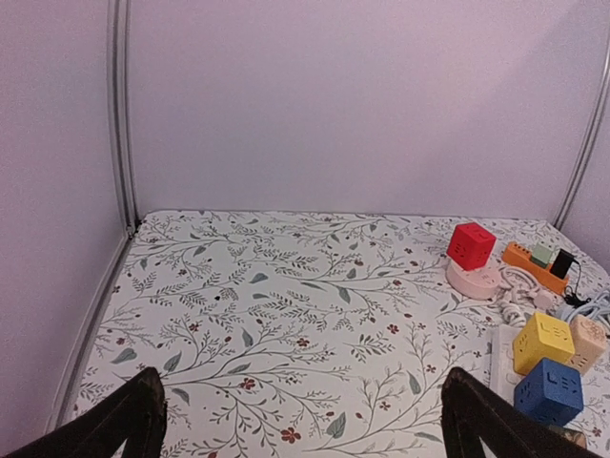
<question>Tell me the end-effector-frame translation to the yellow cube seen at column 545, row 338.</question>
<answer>28.5 centimeters right / 15.7 centimeters down / 14.9 centimeters forward</answer>
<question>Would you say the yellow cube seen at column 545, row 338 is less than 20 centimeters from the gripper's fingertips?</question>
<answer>No</answer>
